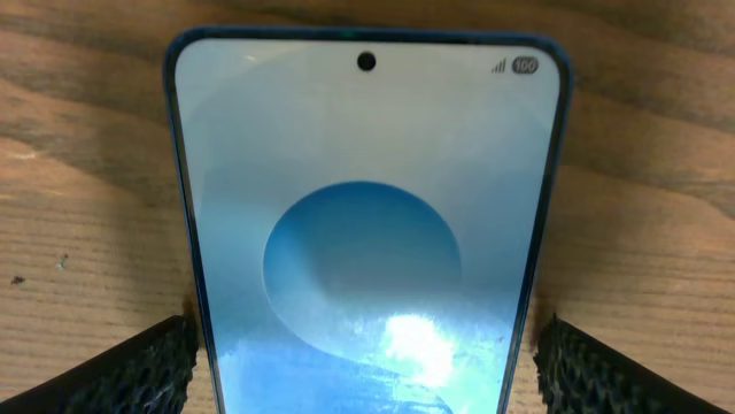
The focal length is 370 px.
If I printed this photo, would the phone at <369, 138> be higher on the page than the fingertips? Yes.
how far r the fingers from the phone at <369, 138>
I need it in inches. ~2.0 in.
